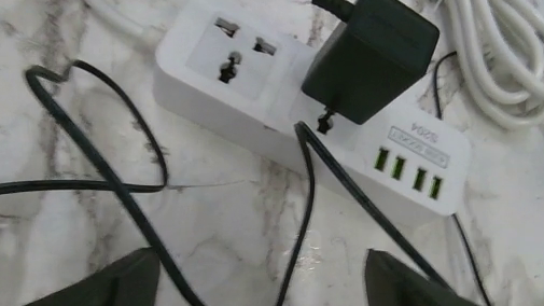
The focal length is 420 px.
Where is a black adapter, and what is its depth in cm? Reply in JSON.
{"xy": [375, 54], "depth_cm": 15.6}
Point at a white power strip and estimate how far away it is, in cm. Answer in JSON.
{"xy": [228, 73], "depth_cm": 18.7}
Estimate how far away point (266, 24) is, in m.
0.198
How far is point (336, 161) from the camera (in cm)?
19.2
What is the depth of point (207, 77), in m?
0.183
